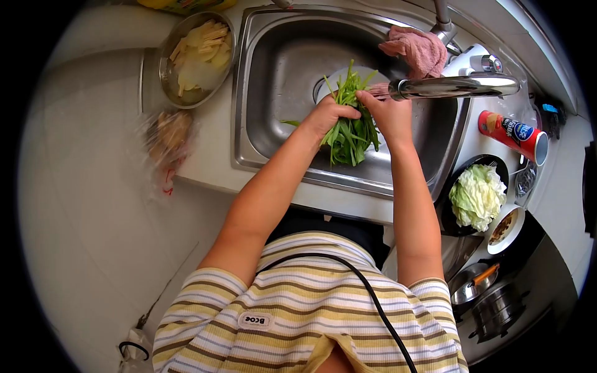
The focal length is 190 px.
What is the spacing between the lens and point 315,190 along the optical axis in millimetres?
475

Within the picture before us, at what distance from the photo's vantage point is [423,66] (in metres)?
0.241

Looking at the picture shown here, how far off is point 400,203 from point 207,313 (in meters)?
0.316

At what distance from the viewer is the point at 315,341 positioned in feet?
0.495

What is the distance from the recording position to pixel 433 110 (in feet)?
1.454

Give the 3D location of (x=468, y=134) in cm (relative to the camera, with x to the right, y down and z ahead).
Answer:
(40.4, -13.9, 33.4)

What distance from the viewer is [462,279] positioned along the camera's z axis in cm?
51.4

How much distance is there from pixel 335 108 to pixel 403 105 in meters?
0.110

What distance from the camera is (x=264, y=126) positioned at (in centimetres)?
53.7

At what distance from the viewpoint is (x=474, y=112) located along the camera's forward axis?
306 mm

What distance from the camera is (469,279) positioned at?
1.574 feet

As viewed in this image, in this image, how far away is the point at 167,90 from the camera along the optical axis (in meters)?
0.336

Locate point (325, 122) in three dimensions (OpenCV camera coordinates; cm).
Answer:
(3.1, -11.3, 30.4)

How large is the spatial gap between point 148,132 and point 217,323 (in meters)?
0.482

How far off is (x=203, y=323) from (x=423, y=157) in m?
0.614

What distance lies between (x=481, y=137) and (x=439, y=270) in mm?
378

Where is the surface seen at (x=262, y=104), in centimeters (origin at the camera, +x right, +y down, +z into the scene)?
(-13.1, -25.0, 50.4)

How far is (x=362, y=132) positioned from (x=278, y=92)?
0.327 metres
